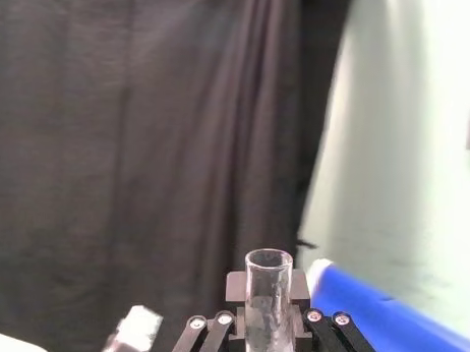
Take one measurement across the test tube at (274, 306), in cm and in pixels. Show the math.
Actual size ~ 1.7 cm
Edge pixels: (245, 307), (290, 306)
Size in the image = sqrt((290 - 245)**2 + (307 - 306)**2) = 45 px
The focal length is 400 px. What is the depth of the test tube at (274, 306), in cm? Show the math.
Depth = focal length * actual size / size in the image = 400 * 1.7 / 45 = 15.1 cm
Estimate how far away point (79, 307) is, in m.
1.197
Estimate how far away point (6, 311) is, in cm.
118.8
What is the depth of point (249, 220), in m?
0.956
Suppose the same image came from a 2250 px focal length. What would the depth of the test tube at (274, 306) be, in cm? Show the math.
Depth = focal length * actual size / size in the image = 2250 * 1.7 / 45 = 85.0 cm
